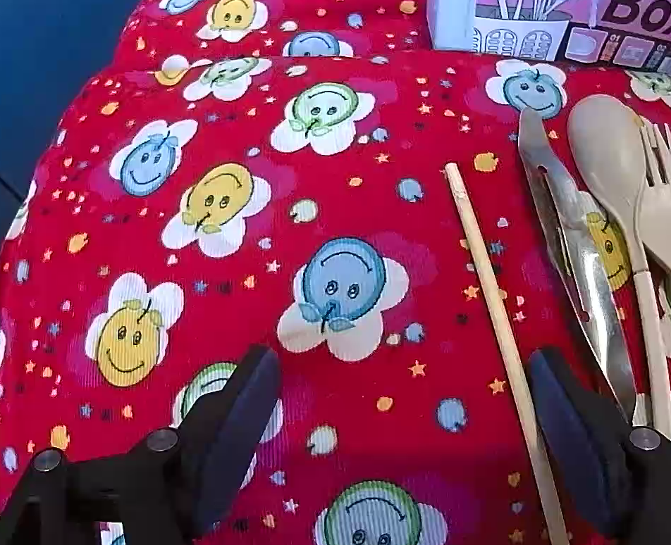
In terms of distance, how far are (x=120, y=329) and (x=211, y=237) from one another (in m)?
0.046

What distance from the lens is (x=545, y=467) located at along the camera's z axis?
102mm

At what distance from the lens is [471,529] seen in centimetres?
10.0

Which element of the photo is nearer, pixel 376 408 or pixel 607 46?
pixel 376 408

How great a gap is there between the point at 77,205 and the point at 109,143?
33mm

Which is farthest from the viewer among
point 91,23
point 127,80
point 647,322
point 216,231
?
point 91,23

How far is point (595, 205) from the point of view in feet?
0.436

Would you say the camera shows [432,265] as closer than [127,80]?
Yes

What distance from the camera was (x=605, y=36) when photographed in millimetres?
147

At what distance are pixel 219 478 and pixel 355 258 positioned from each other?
8.0 centimetres

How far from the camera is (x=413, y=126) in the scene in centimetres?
15.5

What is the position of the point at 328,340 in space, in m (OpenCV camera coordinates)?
(-0.002, 0.020, 0.128)

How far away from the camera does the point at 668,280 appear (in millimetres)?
116

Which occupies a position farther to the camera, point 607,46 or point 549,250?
point 607,46

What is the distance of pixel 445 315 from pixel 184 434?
3.17 inches

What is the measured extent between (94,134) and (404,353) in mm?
170

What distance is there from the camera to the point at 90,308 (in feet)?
0.465

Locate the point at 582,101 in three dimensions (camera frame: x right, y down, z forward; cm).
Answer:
(9.7, -6.8, 14.4)

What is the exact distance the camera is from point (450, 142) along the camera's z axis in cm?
15.1

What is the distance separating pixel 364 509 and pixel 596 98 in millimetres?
168

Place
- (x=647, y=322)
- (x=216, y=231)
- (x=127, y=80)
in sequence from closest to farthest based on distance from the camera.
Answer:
(x=647, y=322), (x=216, y=231), (x=127, y=80)

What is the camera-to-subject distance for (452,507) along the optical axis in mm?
103

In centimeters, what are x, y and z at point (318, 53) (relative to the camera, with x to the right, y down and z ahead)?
(-1.2, -11.1, 20.3)
